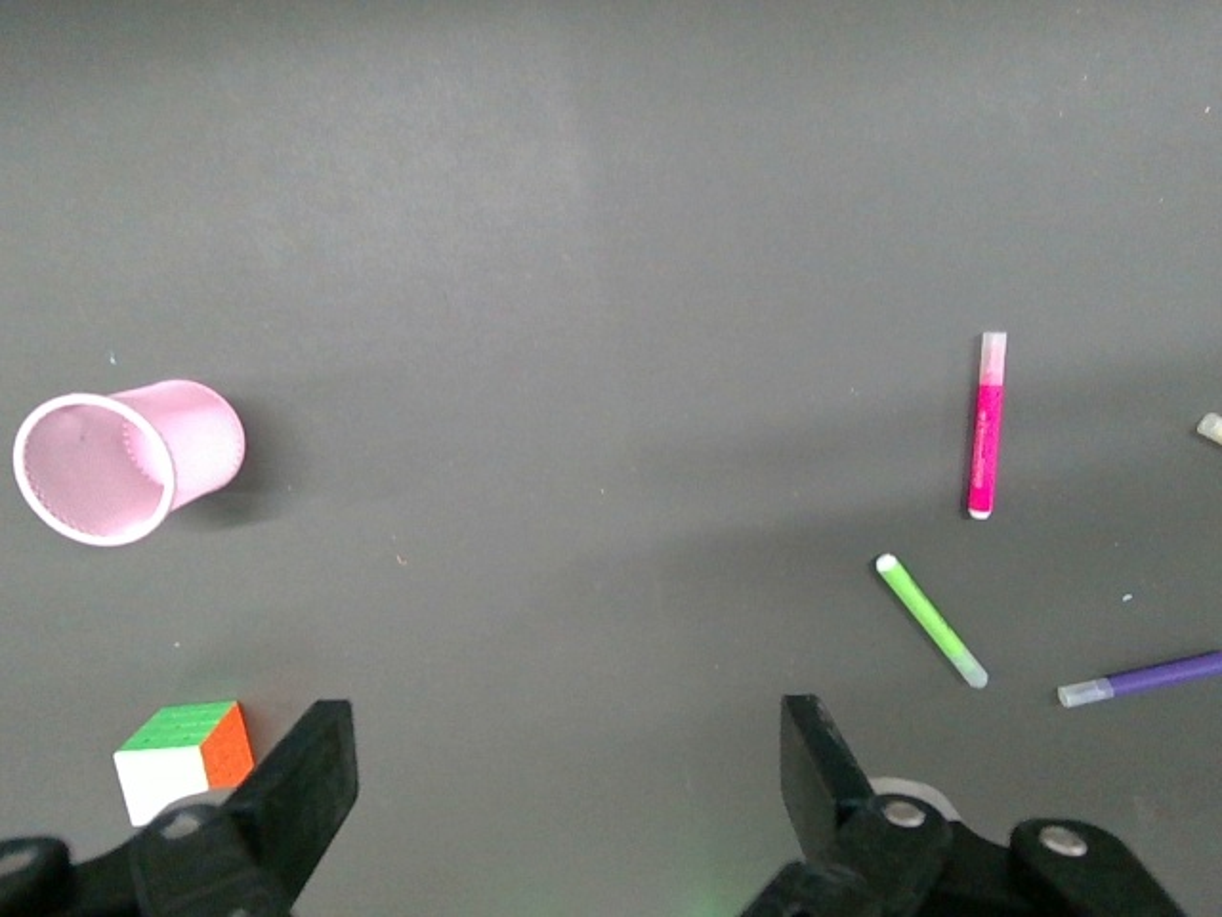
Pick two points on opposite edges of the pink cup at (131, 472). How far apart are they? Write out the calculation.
True size ≈ 8.5 cm
Endpoints: (120, 393), (141, 537)
Apparent size = √((141 - 120)² + (537 - 393)²) = 146 px
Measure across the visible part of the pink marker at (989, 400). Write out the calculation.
True size ≈ 13.1 cm
Endpoints: (979, 519), (996, 332)
Apparent size = √((996 - 979)² + (519 - 332)²) = 188 px
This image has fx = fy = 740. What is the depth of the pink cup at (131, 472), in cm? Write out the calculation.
Depth = focal length × true size / apparent size = 740 × 8.5 / 146 = 43.1 cm
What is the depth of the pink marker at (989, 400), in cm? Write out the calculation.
Depth = focal length × true size / apparent size = 740 × 13.1 / 188 = 51.6 cm
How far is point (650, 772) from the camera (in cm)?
59.0
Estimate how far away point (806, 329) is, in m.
0.503
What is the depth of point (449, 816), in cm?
59.9
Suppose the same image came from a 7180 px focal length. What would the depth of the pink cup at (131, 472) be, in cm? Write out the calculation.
Depth = focal length × true size / apparent size = 7180 × 8.5 / 146 = 418.0 cm
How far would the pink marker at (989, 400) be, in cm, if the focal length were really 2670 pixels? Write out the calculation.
Depth = focal length × true size / apparent size = 2670 × 13.1 / 188 = 186.0 cm
